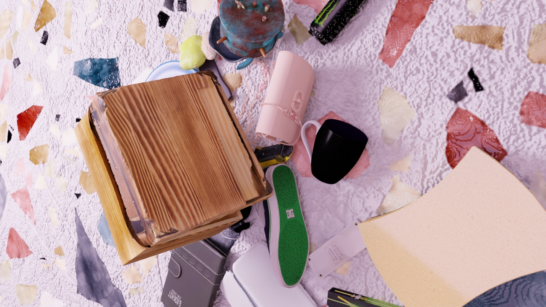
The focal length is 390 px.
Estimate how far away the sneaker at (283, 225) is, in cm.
77.3
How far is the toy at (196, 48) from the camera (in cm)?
87.7
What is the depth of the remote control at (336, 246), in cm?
74.1
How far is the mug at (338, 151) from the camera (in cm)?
71.2
